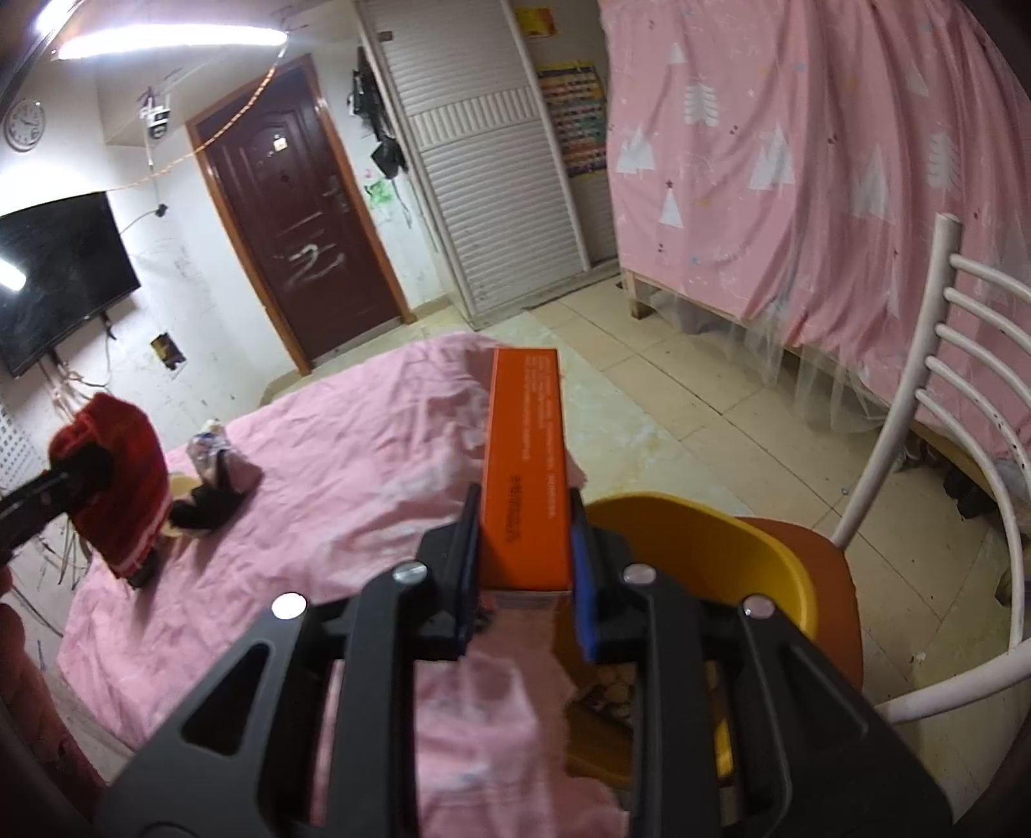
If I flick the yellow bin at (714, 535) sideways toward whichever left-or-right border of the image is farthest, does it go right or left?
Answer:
left
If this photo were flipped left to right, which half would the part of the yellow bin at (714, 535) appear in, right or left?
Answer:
left
